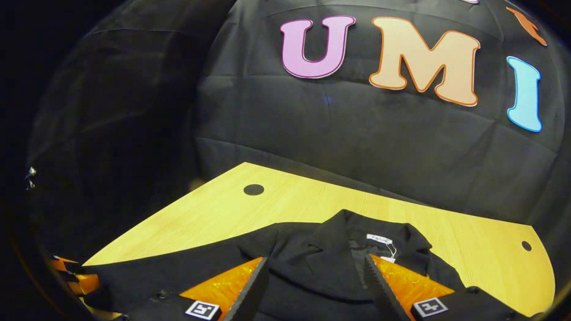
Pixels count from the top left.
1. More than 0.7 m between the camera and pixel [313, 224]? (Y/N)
N.
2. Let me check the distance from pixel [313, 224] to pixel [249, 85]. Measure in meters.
0.701 m or so.
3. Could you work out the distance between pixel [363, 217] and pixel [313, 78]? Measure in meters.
Somewhere around 0.553 m.
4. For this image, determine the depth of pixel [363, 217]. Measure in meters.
Estimated at 0.409 m.
